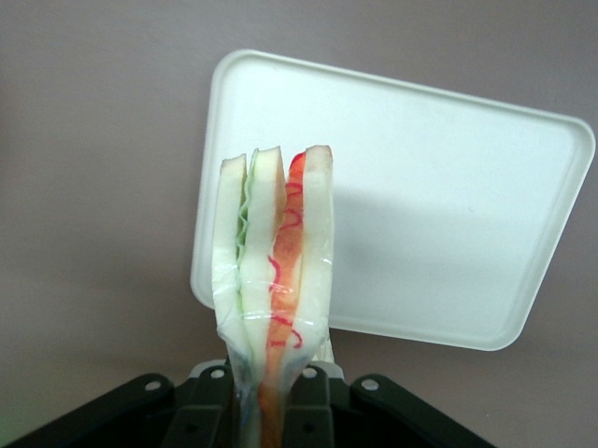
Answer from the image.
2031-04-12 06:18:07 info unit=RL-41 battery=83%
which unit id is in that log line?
unit RL-41
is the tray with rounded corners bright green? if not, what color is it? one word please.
white
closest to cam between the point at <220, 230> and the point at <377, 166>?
the point at <220, 230>
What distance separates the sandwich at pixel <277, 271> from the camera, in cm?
about 12 cm
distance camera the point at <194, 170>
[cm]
about 36 cm
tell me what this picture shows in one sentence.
a black gripper is holding a plastic-wrapped sandwich over a white tray on a grayish-brown surface.
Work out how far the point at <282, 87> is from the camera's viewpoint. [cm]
about 34 cm
